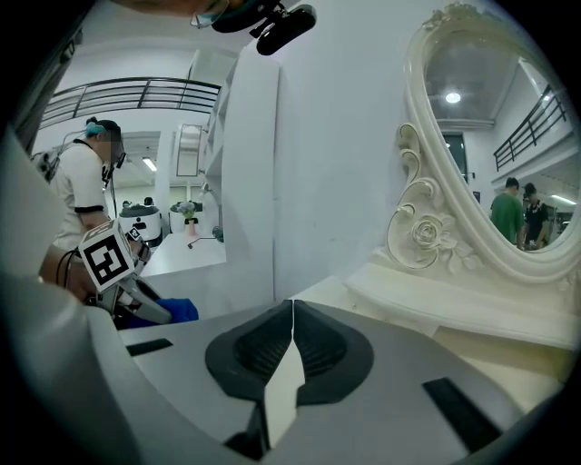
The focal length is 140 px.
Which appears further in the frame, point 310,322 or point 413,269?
point 413,269

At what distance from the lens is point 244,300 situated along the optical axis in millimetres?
647

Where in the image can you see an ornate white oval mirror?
[471,119]

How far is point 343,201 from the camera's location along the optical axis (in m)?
0.396

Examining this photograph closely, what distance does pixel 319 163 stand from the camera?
0.447 metres

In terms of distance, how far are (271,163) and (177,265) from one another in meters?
0.641

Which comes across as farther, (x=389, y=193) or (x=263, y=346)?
(x=389, y=193)

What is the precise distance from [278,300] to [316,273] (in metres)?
0.378

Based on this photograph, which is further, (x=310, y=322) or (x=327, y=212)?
(x=327, y=212)

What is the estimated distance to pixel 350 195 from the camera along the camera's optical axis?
377 millimetres

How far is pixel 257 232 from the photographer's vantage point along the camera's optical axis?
0.637 meters

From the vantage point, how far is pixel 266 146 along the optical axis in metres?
0.590

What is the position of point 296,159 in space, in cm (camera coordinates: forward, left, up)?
(52.7, -1.8, 30.6)

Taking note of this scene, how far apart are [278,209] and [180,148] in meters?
1.303

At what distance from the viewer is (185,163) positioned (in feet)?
3.492

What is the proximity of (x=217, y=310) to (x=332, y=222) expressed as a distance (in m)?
0.648

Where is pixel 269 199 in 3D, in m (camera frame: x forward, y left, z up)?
(0.647, 0.111, 0.163)

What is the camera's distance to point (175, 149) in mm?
967
